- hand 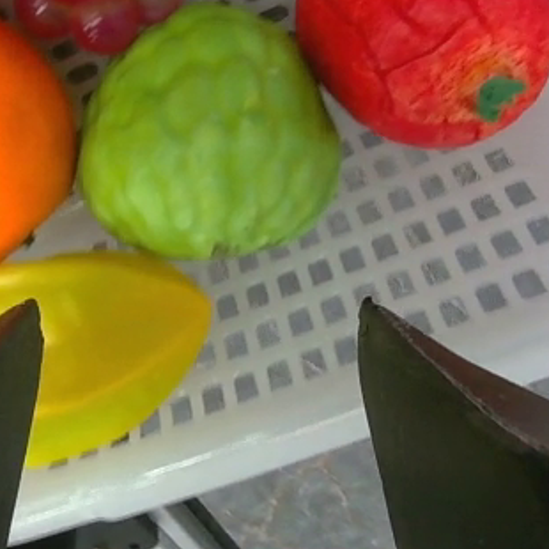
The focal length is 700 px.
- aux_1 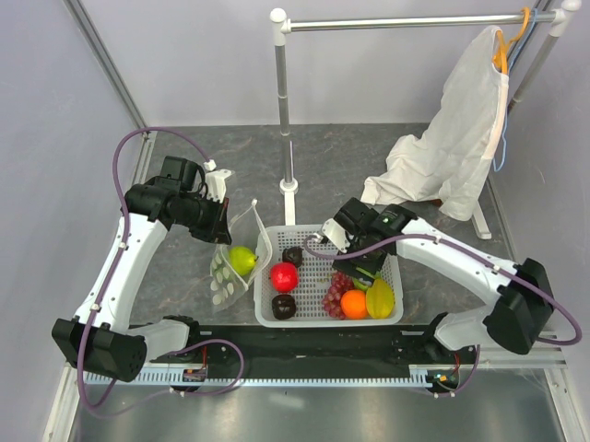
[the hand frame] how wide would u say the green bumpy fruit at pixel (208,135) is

Probably around 6.8 cm.

